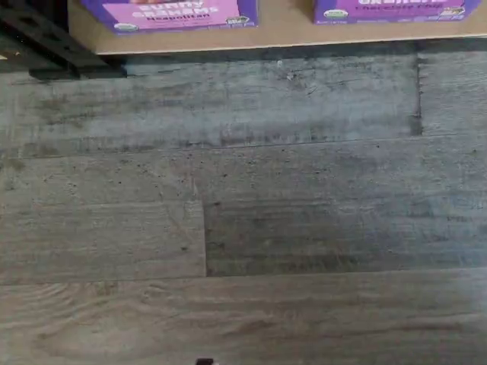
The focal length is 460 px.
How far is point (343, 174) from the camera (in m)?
0.50
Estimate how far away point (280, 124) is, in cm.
50.6
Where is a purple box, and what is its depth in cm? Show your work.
Pixel: (127, 17)
Edge pixels: (96, 17), (257, 17)
Size in the image = 257 - 96 = 161 px
Real size ≈ 13.9 cm
Depth = focal length * real size / size in the image = 460 * 13.9 / 161 = 39.7 cm
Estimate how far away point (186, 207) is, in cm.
51.1
